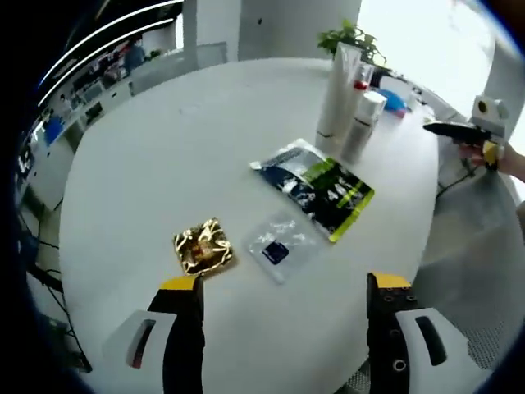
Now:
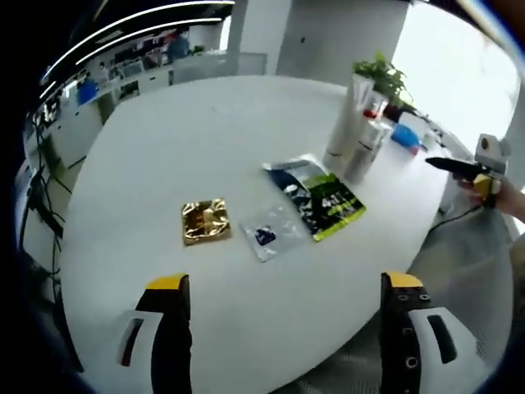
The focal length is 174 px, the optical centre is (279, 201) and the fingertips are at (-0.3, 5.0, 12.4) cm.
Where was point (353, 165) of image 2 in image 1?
[351, 144]
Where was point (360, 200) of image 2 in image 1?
[366, 183]
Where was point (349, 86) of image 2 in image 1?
[336, 59]
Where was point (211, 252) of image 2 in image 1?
[219, 286]
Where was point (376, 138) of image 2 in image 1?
[373, 112]
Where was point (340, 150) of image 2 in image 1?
[332, 130]
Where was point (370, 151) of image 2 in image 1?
[368, 127]
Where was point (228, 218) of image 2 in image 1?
[228, 241]
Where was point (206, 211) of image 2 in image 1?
[201, 239]
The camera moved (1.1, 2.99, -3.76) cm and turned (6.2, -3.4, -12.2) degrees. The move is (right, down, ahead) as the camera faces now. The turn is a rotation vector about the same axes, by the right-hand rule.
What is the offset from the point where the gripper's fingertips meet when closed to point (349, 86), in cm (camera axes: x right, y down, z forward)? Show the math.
In image 1: (336, 59)
Lens distortion: too large to triangulate
Estimated depth ≈ 20.6 cm
Right of the camera ≈ 10.7 cm
Down from the camera ≈ -17.5 cm
Offset = (right, down, depth) - fingertips = (10.7, -17.5, 20.6) - (-0.3, 5.0, 12.4) = (11.0, -22.5, 8.2) cm
If I closed now, would that point be between the fingertips? no
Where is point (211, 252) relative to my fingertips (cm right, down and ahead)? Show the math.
In image 1: (219, 286)
Lens distortion: too large to triangulate
Estimated depth ≈ 18.7 cm
Right of the camera ≈ -8.0 cm
Down from the camera ≈ 5.9 cm
Offset = (right, down, depth) - fingertips = (-8.0, 5.9, 18.7) - (-0.3, 5.0, 12.4) = (-7.7, 0.9, 6.3) cm
If I closed now, would that point be between the fingertips? no
